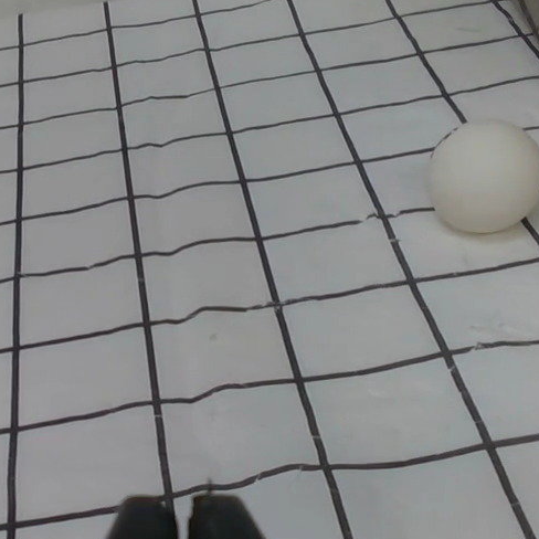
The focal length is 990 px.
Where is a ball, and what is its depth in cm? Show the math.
Pixel: (486, 160)
Endpoints: (486, 122), (486, 232)
Span in the image = 232 - 122 = 110 px
Actual span ≈ 3.8 cm
Distance from the camera = focal length × actual span / span in the image = 990 × 3.8 / 110 = 34.2 cm
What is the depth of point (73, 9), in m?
0.55
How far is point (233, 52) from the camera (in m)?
0.49
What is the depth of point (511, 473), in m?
0.28
